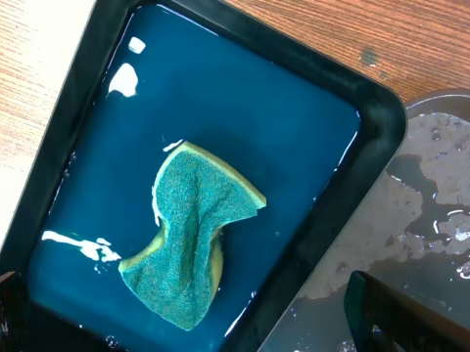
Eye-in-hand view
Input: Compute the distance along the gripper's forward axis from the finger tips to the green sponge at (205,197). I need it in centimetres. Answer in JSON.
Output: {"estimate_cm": 10.4}
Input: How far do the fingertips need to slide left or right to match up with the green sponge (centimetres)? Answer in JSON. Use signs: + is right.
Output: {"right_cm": 1.1}
